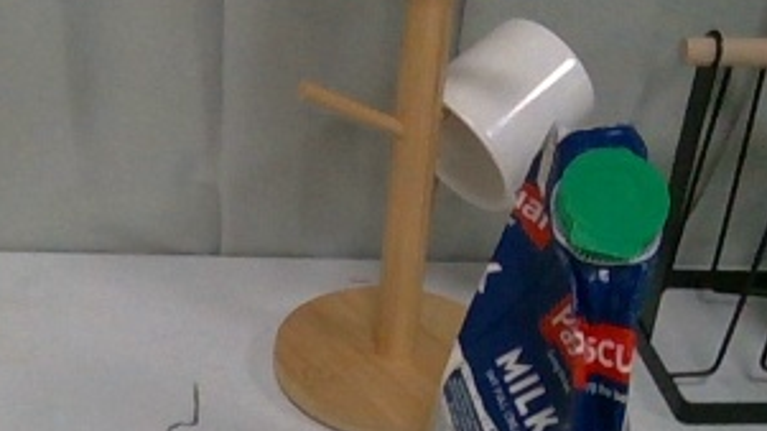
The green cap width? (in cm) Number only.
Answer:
3.1
